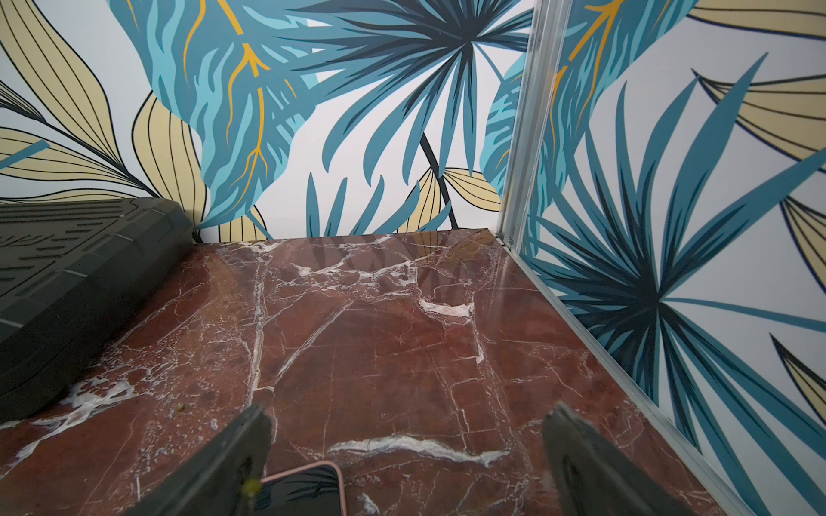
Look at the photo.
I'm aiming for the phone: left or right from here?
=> left
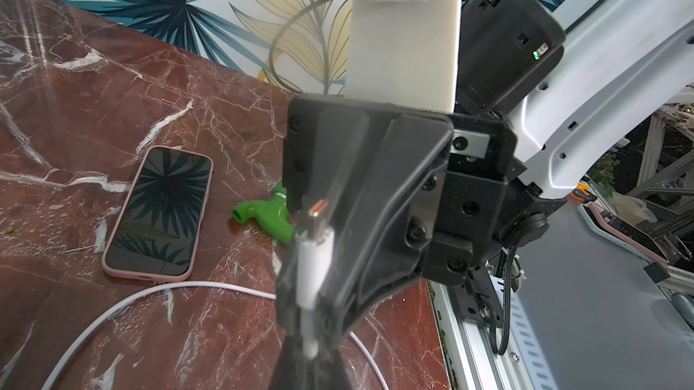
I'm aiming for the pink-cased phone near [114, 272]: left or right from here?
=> left
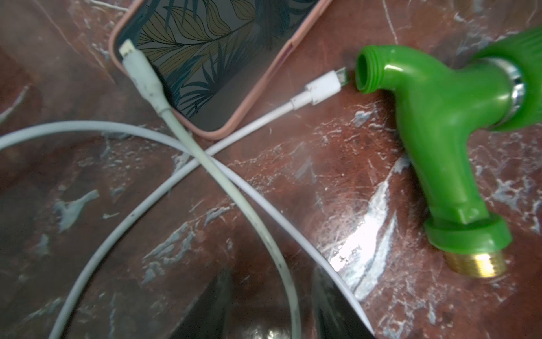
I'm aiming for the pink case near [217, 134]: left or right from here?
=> left
